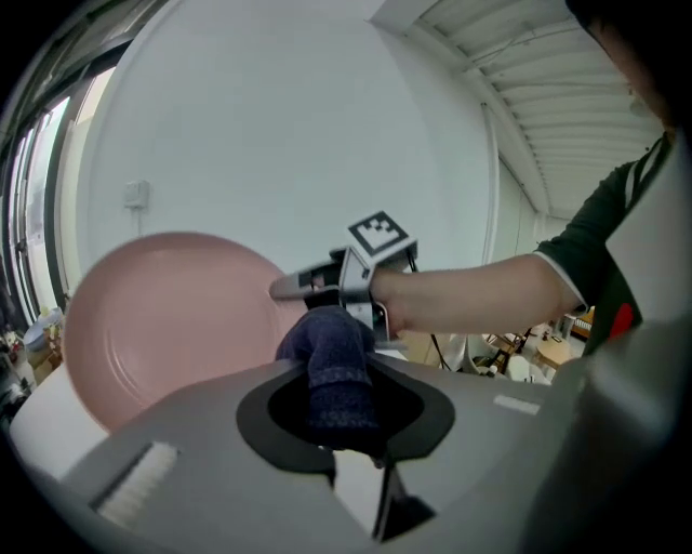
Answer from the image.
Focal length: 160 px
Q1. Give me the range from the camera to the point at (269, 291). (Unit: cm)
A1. The point at (269, 291) appears at a camera distance of 20.5 cm.

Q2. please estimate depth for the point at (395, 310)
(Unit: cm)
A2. Looking through the camera, the point at (395, 310) is about 16.0 cm away.

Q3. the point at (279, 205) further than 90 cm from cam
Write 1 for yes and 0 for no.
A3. 0

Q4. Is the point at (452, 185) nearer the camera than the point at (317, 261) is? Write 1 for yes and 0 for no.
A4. 0

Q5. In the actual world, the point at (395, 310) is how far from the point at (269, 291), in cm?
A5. The vector from the point at (395, 310) to the point at (269, 291) has a length of 15.8 cm.

